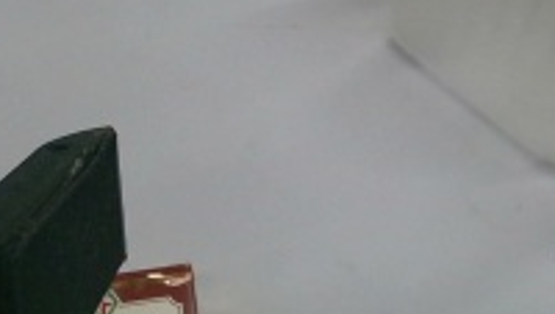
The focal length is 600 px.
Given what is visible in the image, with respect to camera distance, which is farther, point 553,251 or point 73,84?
point 73,84

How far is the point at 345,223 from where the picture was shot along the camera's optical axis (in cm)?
23.4

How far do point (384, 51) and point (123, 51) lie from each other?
13.6 centimetres

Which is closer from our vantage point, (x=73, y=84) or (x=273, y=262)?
(x=273, y=262)

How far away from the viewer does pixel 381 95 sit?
291 millimetres

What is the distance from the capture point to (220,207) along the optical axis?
0.774ft

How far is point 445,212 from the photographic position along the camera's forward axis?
24.1cm

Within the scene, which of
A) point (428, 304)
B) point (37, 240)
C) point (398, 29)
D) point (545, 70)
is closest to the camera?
point (37, 240)

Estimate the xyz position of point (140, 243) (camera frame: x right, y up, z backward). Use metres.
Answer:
(-0.050, -0.031, -0.222)

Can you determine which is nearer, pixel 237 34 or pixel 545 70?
pixel 545 70

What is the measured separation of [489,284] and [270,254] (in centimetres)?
8.0

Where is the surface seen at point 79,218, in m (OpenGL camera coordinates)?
(-0.027, -0.008, -0.081)

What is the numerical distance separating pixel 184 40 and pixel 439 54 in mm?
130

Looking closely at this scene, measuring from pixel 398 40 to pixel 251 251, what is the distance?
14.9 centimetres

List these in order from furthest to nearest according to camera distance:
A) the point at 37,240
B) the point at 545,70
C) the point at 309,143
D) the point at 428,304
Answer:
the point at 309,143 > the point at 545,70 > the point at 428,304 > the point at 37,240

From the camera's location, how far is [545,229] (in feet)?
0.783

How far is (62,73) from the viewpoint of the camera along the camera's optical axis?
287 millimetres

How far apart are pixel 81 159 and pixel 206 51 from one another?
0.228m

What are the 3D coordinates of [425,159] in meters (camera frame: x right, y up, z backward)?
(0.065, -0.001, -0.262)

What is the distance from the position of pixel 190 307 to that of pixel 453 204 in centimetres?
12.0

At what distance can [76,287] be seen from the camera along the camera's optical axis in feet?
0.267

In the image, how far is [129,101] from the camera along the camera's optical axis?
277 mm

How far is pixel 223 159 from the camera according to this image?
0.833ft
